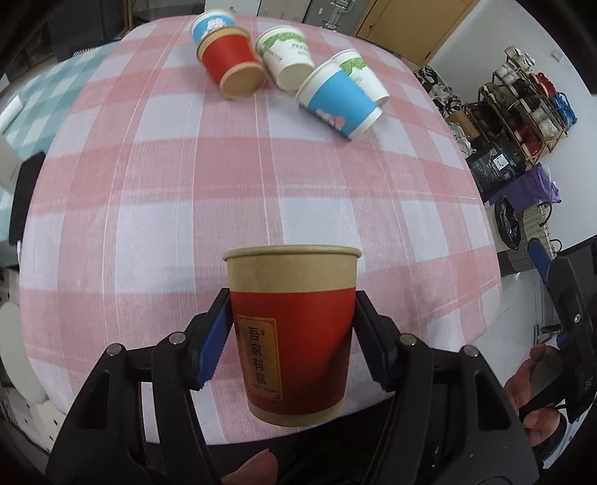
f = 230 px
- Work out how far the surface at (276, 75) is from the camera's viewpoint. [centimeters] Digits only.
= 23.1
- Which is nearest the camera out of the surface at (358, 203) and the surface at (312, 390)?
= surface at (312, 390)
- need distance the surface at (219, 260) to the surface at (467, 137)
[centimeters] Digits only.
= 177.1
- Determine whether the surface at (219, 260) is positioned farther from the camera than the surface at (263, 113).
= No.
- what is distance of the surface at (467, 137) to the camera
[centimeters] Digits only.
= 115.9
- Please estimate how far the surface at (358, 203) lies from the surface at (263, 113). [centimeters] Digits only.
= 14.8
